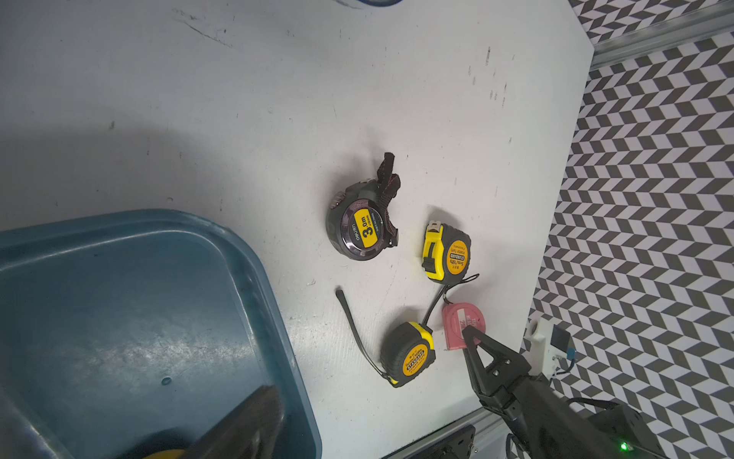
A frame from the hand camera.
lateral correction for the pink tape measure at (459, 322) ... right
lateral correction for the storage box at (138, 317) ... left
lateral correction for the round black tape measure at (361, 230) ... left
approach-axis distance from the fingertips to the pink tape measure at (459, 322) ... 22.6 centimetres
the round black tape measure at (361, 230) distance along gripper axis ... 16.2 centimetres
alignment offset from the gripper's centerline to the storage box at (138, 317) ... left by 17.9 centimetres and down by 4.3 centimetres
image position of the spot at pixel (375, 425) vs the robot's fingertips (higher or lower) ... lower
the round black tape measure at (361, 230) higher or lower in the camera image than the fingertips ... higher
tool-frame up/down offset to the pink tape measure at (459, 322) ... down by 18.4 centimetres
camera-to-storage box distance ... 18.7 centimetres
